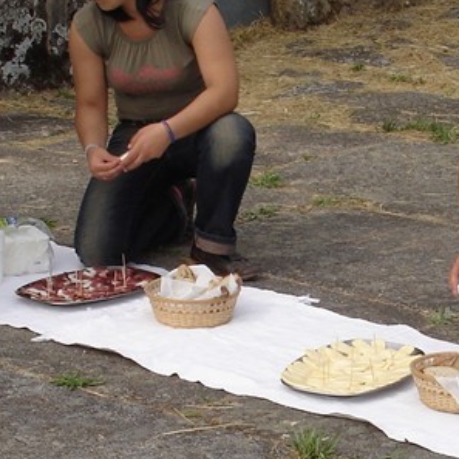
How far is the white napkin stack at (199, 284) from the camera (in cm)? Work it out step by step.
Edge pixels: (159, 282), (240, 282)
Physical size ~ 23.2 cm
Size in pixels = 240 - 159 = 81 px
Focal length ~ 1670 px
Depth = focal length * physical size / size in pixels = 1670 * 23.2 / 81 = 478.3 cm
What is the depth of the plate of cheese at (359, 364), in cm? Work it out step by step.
Edge pixels: (282, 370), (411, 369)
Physical size ~ 32.7 cm
Size in pixels = sqrt((411 - 282)**2 + (370 - 369)**2) = 129 px
Depth = focal length * physical size / size in pixels = 1670 * 32.7 / 129 = 423.3 cm
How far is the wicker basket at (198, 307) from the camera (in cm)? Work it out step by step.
Edge pixels: (145, 293), (239, 295)
Physical size ~ 26.7 cm
Size in pixels = sqrt((239 - 145)**2 + (295 - 293)**2) = 94 px
Depth = focal length * physical size / size in pixels = 1670 * 26.7 / 94 = 474.4 cm
